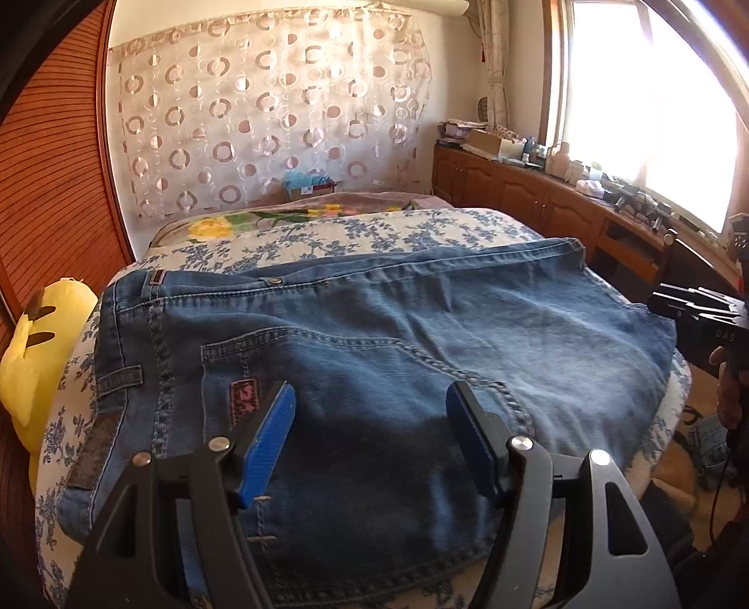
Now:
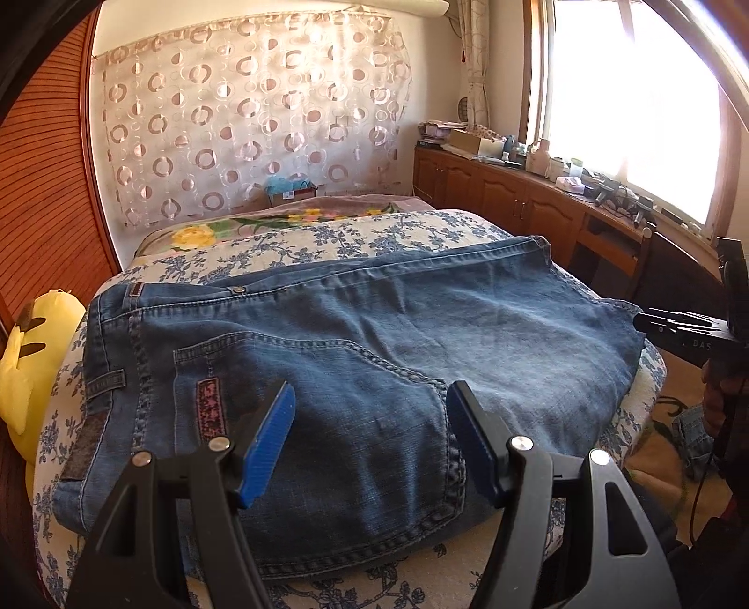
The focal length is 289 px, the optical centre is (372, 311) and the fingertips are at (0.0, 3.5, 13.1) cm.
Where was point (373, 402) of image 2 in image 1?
[438, 408]
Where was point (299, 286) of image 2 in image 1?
[342, 279]
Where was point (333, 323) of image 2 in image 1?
[379, 320]
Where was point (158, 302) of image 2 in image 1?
[183, 291]
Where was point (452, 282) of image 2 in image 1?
[494, 281]
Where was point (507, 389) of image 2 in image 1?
[564, 393]
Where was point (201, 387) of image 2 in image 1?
[236, 389]
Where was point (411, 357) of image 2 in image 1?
[464, 358]
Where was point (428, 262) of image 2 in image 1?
[472, 259]
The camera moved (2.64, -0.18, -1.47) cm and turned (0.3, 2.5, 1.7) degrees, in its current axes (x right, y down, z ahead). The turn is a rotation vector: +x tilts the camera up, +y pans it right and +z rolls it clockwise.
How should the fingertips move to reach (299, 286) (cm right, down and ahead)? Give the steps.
In image 1: (342, 279)
Lens distortion: too large to triangulate
Depth ~ 22.8 cm
Right of the camera = (x - centre x) * depth / focal length = (299 - 372) * 22.8 / 289 = -5.8 cm
Down from the camera = (y - centre y) * depth / focal length = (286 - 311) * 22.8 / 289 = -2.0 cm
From the fingertips = (right, down, depth) - fingertips = (-5.8, -2.0, 22.8) - (0.0, 3.5, 13.1) = (-5.8, -5.5, 9.7) cm
If I closed now, would that point be between the fingertips? no
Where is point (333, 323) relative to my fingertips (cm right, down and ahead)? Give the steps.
In image 1: (379, 320)
Lens distortion: small
Without the rotation = (379, 320) rotated by (-0.3, -2.5, -1.7) degrees = (367, 321)
Disparity in x = 367 - 333 = 34 px
Pixels from centre = 367 - 372 = -5 px
Depth = (focal length * move right - pixels from centre * move ahead) / disparity = (289 * 2.64 - (-5) * (-1.47)) / 34 = (762.96 - 7.35) / 34 = 755.61 / 34 = 22.2 cm
Right of the camera = (x - centre x) * depth / focal length = (333 - 372) * 22.2 / 289 = -3.0 cm
Down from the camera = (y - centre y) * depth / focal length = (323 - 311) * 22.2 / 289 = 0.9 cm
From the fingertips = (right, down, depth) - fingertips = (-3.0, 0.9, 22.2) - (0.0, 3.5, 13.1) = (-3.0, -2.6, 9.1) cm
If I closed now, would that point be between the fingertips? no
